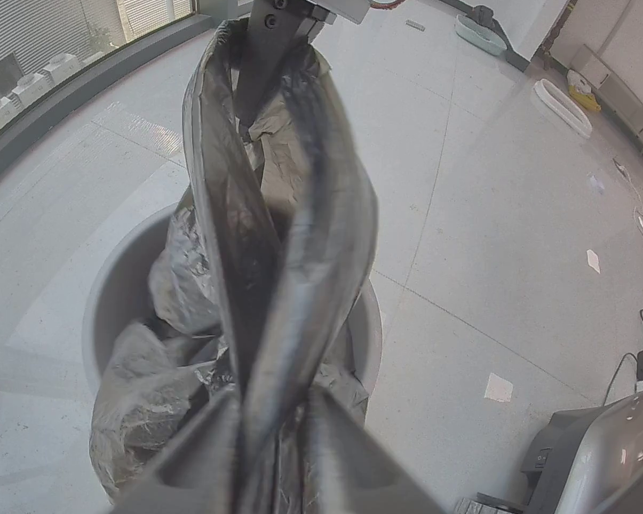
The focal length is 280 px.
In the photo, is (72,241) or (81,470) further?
(72,241)

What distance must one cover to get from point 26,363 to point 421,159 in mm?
972

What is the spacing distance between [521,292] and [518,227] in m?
0.198

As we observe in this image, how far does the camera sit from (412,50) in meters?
1.063

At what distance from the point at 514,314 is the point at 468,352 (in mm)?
176

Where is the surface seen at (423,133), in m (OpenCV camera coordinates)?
(0.312, -0.358, 0.767)

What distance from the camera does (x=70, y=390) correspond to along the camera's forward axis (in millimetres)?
297

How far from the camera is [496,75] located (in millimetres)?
1238

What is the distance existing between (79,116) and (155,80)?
245mm

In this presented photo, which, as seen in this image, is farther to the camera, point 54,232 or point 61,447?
point 54,232

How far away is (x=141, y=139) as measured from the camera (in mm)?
520

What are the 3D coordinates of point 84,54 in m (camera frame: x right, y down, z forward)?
(-0.649, -0.588, 0.484)

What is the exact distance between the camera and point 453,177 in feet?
2.342

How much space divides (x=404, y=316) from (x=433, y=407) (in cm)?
16.9

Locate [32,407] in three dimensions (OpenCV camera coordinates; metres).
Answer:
(-0.446, 0.256, 0.261)

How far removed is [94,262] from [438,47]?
1.702 m

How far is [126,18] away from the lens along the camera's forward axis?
53.7cm

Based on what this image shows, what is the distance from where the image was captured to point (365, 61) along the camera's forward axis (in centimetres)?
89.8

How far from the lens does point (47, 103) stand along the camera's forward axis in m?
0.436

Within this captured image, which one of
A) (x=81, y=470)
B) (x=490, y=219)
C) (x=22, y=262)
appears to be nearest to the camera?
(x=81, y=470)

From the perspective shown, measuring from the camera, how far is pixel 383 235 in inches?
22.50

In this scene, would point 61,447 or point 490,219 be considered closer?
point 61,447

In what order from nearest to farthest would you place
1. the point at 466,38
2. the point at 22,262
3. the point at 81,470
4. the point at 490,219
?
the point at 81,470, the point at 22,262, the point at 490,219, the point at 466,38
